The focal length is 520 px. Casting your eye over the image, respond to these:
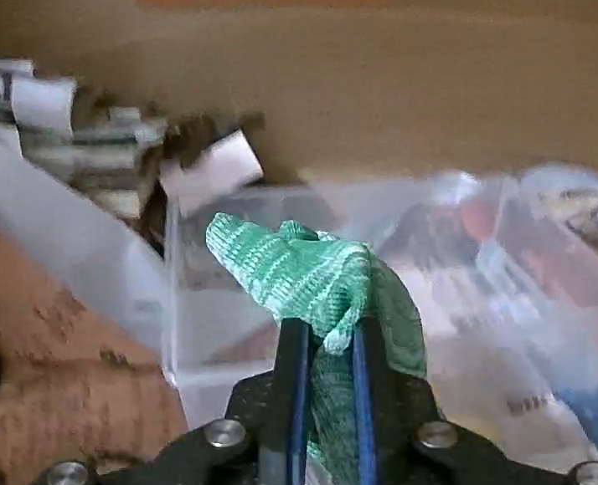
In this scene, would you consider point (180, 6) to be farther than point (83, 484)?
Yes

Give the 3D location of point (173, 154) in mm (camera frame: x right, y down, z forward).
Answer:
(-92, -63, 364)

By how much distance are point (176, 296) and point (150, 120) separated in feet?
0.548

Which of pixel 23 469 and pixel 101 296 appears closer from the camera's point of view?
pixel 23 469

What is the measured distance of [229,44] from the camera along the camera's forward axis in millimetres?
391

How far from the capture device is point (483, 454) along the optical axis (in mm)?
73

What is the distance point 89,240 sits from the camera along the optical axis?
30.7 cm

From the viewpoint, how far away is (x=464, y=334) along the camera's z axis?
334 millimetres

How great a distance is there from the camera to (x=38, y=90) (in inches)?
10.49

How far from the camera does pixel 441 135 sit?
0.456m

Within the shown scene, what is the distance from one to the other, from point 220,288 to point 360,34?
9.16 inches

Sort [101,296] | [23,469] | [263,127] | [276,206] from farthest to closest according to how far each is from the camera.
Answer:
[263,127] → [276,206] → [101,296] → [23,469]

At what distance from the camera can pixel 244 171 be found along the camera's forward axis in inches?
14.61

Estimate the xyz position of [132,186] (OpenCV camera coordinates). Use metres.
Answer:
(-0.111, -0.036, 0.328)

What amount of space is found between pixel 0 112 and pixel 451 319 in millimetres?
328

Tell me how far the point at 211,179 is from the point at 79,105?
0.112 m

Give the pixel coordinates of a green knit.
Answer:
(317, 280)

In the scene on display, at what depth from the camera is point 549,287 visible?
328 millimetres
